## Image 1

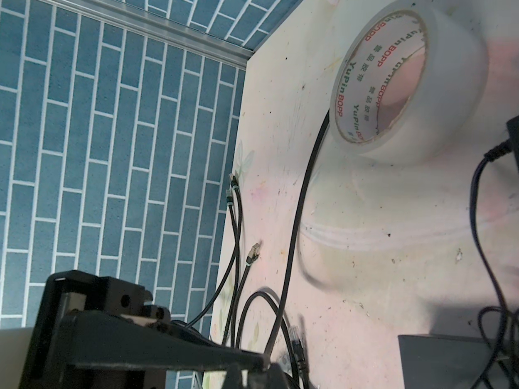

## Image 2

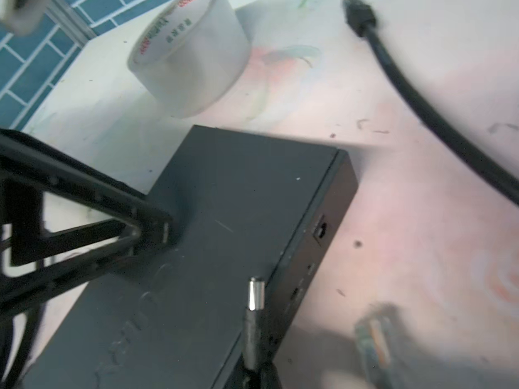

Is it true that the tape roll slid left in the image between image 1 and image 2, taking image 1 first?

yes

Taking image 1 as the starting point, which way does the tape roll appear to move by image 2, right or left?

left

